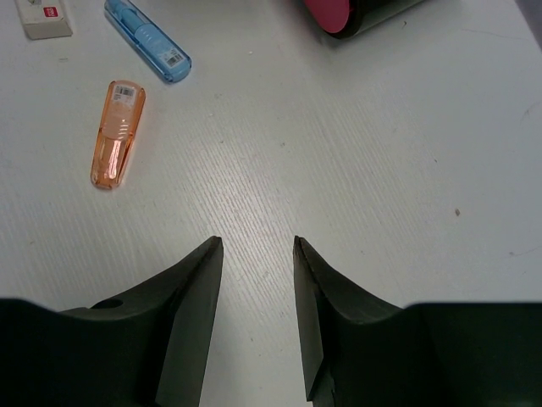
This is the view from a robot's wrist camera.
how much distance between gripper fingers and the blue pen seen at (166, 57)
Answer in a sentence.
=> From the fingertips, the distance to the blue pen seen at (166, 57) comes to 19.9 cm.
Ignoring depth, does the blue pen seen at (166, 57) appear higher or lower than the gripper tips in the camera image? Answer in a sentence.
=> The blue pen seen at (166, 57) is higher in the camera image.
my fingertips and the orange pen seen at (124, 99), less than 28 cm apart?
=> Yes.
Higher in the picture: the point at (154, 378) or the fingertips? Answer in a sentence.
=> In the picture, the fingertips appear higher than the point at (154, 378).
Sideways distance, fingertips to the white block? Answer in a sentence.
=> The left-right offset of the white block with respect to the end effector is 16.6 cm left.
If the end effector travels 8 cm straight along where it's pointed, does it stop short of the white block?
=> Yes.
